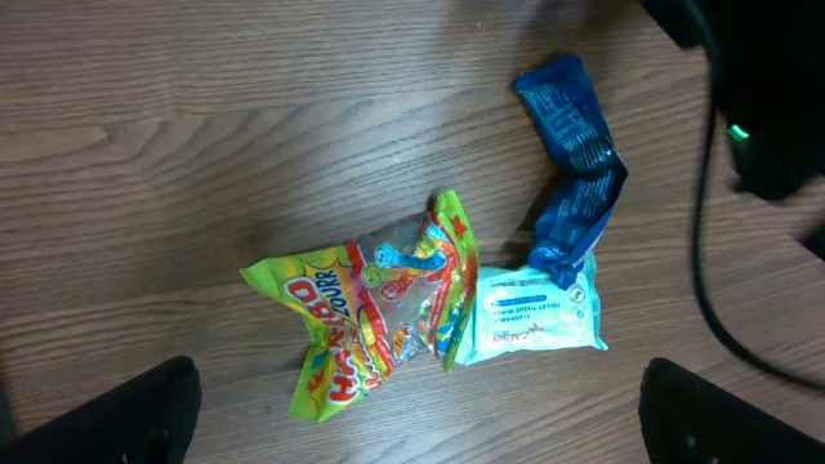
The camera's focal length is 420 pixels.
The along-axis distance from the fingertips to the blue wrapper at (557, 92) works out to 0.26 m.
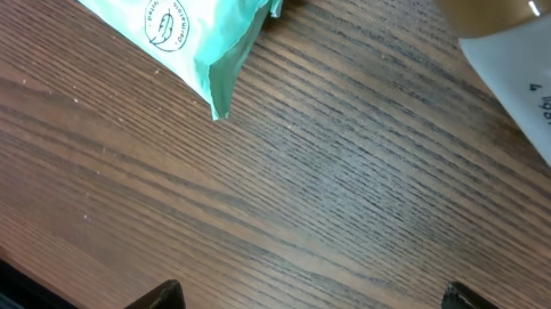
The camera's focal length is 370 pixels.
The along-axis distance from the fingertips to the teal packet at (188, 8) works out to 0.03 m.
